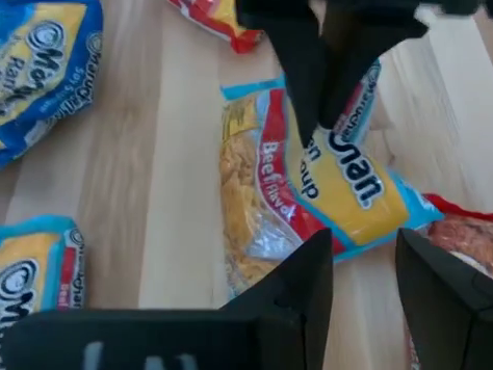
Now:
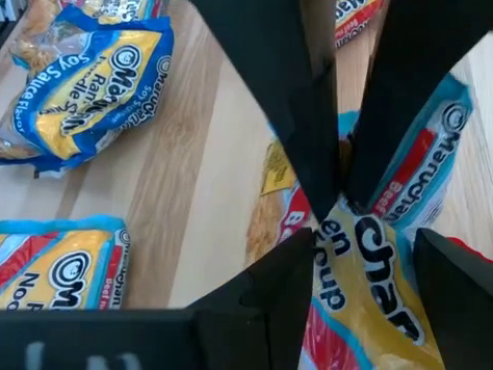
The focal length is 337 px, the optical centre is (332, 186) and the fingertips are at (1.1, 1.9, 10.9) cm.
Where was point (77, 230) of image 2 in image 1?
[16, 236]
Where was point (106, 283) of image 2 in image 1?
[62, 289]
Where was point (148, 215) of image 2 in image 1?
[101, 211]
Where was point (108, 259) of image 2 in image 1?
[60, 263]
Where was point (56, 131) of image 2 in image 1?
out of view
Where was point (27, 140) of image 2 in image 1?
out of view
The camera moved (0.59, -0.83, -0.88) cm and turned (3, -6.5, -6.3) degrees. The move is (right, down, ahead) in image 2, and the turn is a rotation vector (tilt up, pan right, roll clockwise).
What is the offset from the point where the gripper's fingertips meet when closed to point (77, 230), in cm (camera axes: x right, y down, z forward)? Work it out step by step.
Same point in image 1: (16, 236)
Lens distortion: small, but the shift is too small to rely on once the turn is undone
Depth ≈ 21.1 cm
Right of the camera ≈ -16.2 cm
Down from the camera ≈ 2.8 cm
Offset = (right, down, depth) - fingertips = (-16.2, 2.8, 21.1) - (1.1, 1.9, 10.9) = (-17.3, 0.9, 10.2) cm
Between the fingers? no
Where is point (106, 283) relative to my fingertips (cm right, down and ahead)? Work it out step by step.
Same point in image 1: (62, 289)
Lens distortion: small
Without the rotation = (62, 289) rotated by (-3, 6.5, 6.3) degrees = (107, 273)
Parallax in y = 273 - 283 = -10 px
Pixels from centre = 273 - 186 = 87 px
Depth = (focal length * move down - pixels from centre * move ahead) / parallax = (337 * (-0.83) - 87 * (-0.88)) / (-10) = (-279.71 - (-76.56)) / (-10) = -203.15 / (-10) = 20.3 cm
Right of the camera ≈ -13.8 cm
Down from the camera ≈ 5.9 cm
Offset = (right, down, depth) - fingertips = (-13.8, 5.9, 20.3) - (1.1, 1.9, 10.9) = (-14.9, 4.0, 9.4) cm
Between the fingers? no
